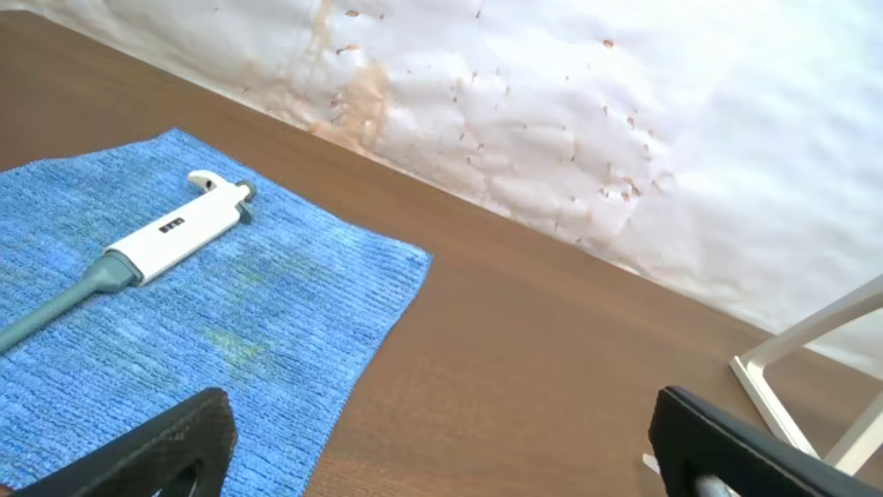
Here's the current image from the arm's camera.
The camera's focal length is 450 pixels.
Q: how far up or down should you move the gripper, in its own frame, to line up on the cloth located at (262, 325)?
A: 10.8 centimetres down
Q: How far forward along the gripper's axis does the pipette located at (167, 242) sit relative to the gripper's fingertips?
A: 19.6 centimetres
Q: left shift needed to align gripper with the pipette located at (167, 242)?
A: yes
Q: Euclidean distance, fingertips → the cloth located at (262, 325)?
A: 24.0 centimetres
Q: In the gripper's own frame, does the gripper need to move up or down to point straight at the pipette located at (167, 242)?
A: down
